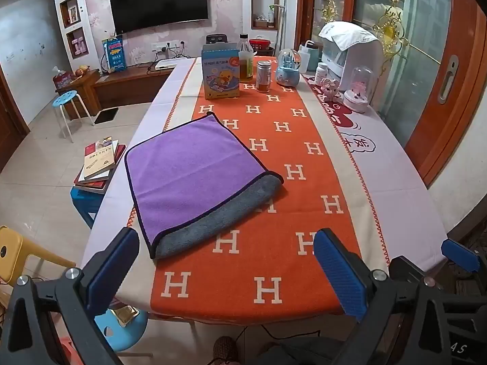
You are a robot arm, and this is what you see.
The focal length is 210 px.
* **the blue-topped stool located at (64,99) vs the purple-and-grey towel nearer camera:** the purple-and-grey towel
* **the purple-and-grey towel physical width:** 12 inches
